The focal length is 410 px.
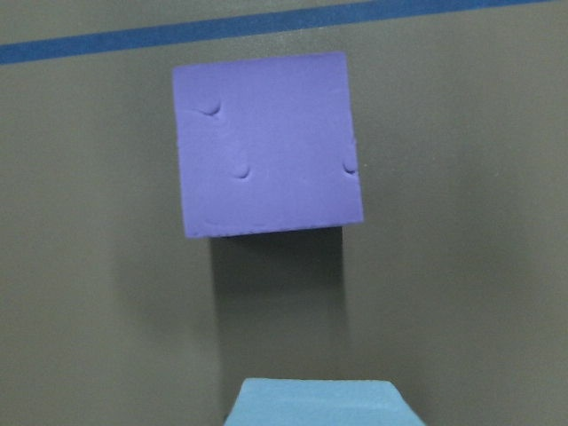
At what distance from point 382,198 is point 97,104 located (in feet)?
0.488

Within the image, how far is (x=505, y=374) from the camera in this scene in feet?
0.637

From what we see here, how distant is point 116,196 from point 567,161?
0.724 ft

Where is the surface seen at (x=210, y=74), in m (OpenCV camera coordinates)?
(-0.025, -0.047, 0.142)

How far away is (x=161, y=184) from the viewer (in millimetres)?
201

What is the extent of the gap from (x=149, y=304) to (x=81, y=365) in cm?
4.4

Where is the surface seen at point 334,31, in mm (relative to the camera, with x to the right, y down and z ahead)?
(25, -89, 203)

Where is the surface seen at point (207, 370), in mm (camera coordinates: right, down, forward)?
(-37, 77, 197)

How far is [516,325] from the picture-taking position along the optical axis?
19.5 cm

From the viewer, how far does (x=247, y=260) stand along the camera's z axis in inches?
7.83

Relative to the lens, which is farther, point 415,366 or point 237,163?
point 415,366

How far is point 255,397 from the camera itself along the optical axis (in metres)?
0.145

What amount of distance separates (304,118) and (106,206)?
11.6 centimetres

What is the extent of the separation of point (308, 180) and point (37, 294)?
0.152 meters

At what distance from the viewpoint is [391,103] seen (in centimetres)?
20.1

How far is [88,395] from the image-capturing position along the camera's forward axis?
0.198m

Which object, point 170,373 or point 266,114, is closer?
point 266,114

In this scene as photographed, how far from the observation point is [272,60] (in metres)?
0.142

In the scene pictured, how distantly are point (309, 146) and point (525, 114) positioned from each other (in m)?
0.127

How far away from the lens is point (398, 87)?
201 millimetres
